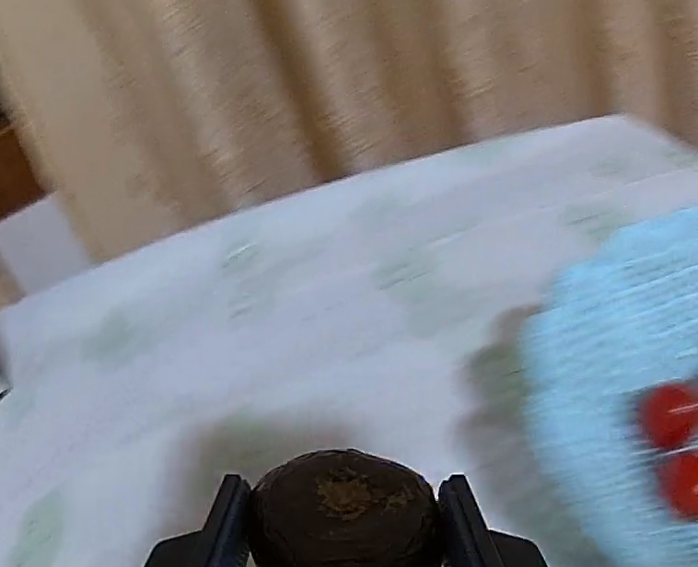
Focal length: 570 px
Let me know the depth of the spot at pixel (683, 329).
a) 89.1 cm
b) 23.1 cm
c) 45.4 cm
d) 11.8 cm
b

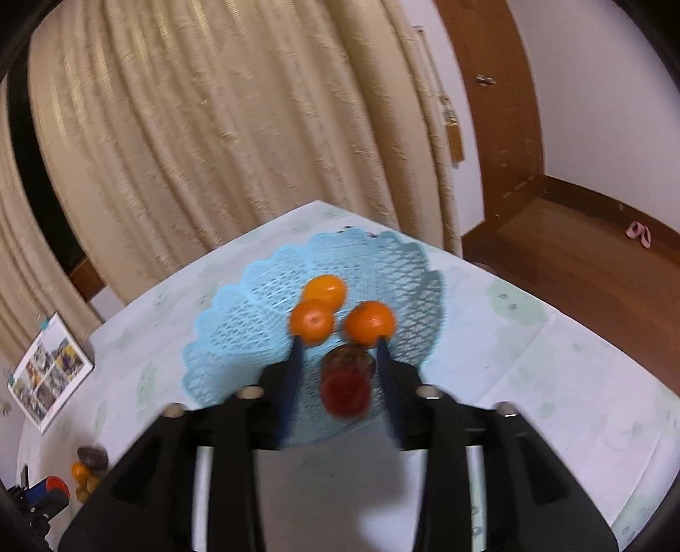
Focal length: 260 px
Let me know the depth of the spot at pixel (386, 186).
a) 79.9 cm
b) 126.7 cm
a

